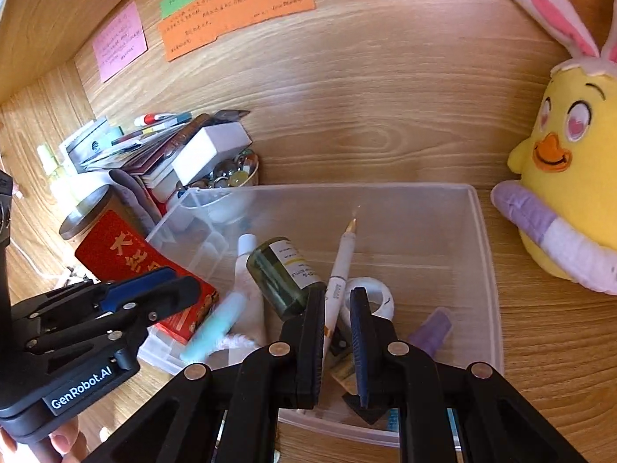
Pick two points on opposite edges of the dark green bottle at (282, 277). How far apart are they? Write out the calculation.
Real size ≈ 4.0 cm
Edges: (263, 294), (305, 259)
Size in the image = sqrt((305 - 263)^2 + (294 - 259)^2) = 55 px
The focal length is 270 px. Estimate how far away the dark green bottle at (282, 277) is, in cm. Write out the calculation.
Distance = focal length * real size / size in the image = 270 * 4.0 / 55 = 19.6 cm
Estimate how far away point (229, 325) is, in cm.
18.3
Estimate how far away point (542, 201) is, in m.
0.137
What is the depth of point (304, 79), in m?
0.251
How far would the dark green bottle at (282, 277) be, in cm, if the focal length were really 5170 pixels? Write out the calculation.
Distance = focal length * real size / size in the image = 5170 * 4.0 / 55 = 376.0 cm
